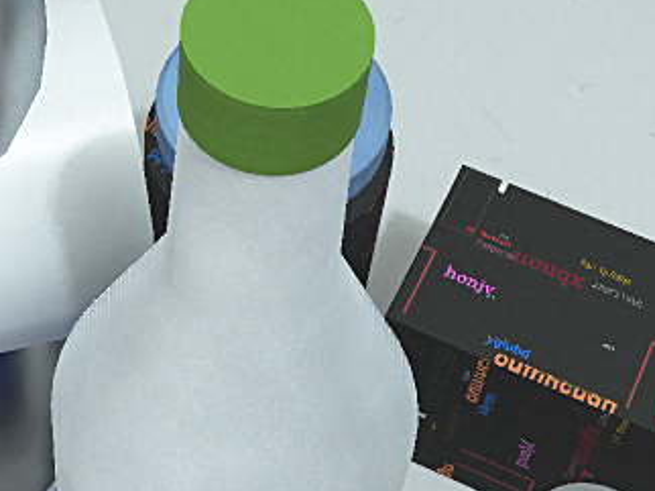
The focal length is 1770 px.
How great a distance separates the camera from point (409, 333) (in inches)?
20.25

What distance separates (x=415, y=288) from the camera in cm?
51.9

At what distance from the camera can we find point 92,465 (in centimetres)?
34.5

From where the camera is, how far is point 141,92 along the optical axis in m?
0.646

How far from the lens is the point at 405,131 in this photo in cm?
64.7

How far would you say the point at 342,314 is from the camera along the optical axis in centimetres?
32.6

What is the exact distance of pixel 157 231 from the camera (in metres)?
0.517

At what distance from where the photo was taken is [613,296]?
20.63 inches

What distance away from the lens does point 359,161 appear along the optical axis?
486mm
